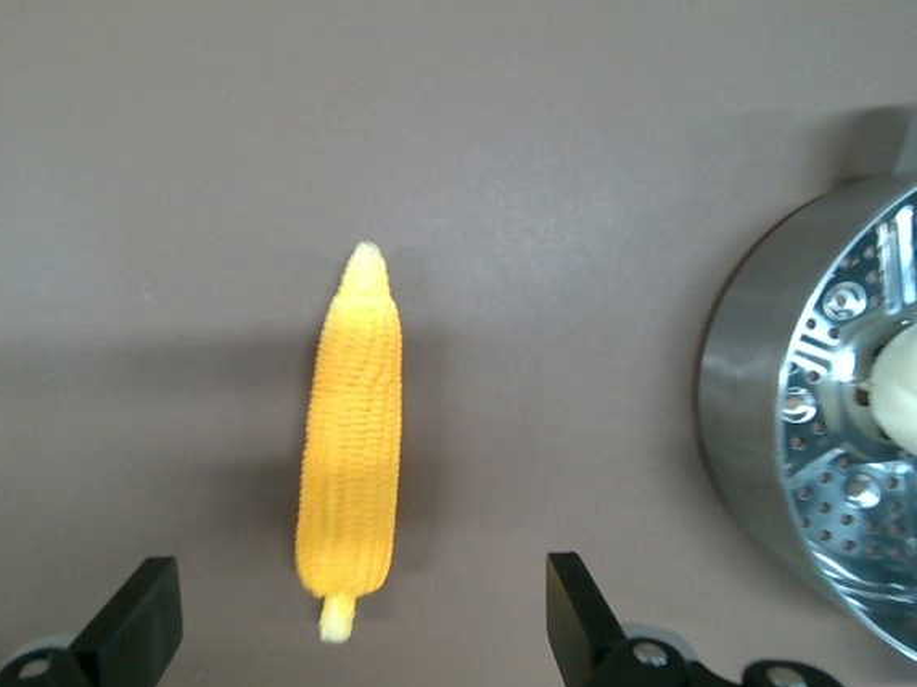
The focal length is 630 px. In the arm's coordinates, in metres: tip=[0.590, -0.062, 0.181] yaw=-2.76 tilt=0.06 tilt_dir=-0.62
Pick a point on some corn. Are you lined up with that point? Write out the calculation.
Corn: at (351, 440)
Where the gripper would land: (392, 439)
Offset right in the image ≈ -0.019 m
Offset up in the image ≈ 0.002 m
Image right, in the arm's axes = (cos(yaw), sin(yaw)) = (cos(-2.76), sin(-2.76)) = (-0.928, -0.372)
Image up, in the arm's axes = (-sin(yaw), cos(yaw)) = (0.372, -0.928)
Move = offset right × image right + offset up × image up = -0.019 × (-0.928, -0.372) + 0.002 × (0.372, -0.928) = (0.018, 0.005) m
New position = tip + move = (0.590, -0.062) + (0.018, 0.005) = (0.608, -0.057) m
Distance to move = √(0.018² + 0.005²) = 0.019 m
Lined up (within 0.02 m)? 0.019 < 0.02, so yes
